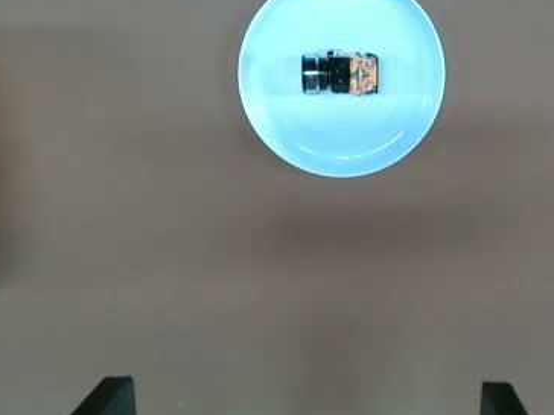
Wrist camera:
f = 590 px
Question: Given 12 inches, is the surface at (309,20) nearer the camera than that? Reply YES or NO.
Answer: NO

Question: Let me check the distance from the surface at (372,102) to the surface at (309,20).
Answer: Between the surface at (372,102) and the surface at (309,20), the distance is 3.7 inches.

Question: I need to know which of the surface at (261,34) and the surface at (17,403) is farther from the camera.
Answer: Of the surface at (261,34) and the surface at (17,403), the one with the larger depth is the surface at (17,403).

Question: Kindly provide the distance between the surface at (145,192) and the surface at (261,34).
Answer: The distance of the surface at (145,192) from the surface at (261,34) is about 7.5 inches.

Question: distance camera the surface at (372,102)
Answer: In camera coordinates, the surface at (372,102) has a depth of 21.2 inches.

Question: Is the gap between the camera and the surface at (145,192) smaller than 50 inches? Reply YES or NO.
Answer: YES

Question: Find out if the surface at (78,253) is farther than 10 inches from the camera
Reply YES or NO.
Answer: YES

